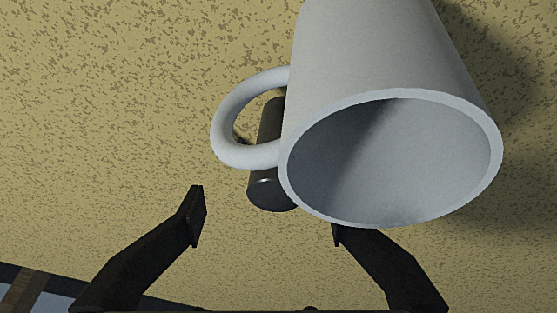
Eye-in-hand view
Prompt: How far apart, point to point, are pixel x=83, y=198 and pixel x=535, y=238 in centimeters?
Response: 40.8 cm

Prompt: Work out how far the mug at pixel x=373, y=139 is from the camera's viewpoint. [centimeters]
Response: 15.3 cm

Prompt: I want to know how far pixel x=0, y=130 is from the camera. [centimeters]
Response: 24.2 cm

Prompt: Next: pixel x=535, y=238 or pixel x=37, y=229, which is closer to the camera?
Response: pixel x=535, y=238

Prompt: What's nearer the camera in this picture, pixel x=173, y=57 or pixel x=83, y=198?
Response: pixel x=173, y=57

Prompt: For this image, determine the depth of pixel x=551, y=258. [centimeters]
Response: 30.4 cm

